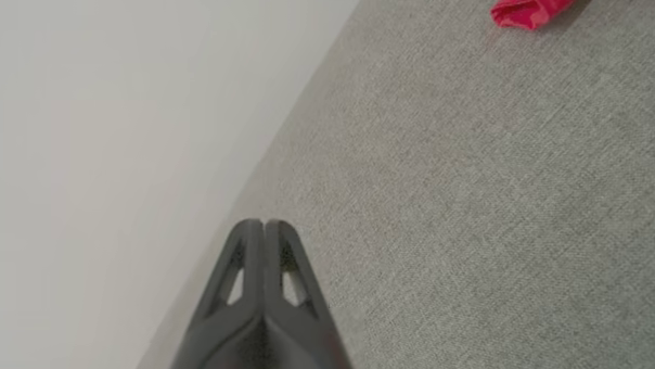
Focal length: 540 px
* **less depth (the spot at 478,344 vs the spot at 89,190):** the spot at 478,344
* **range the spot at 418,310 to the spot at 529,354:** 5.2 centimetres
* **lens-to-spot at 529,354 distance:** 17.5 centimetres
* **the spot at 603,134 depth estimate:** 18.0 centimetres
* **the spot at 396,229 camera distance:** 24.7 centimetres
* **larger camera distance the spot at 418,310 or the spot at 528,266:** the spot at 418,310
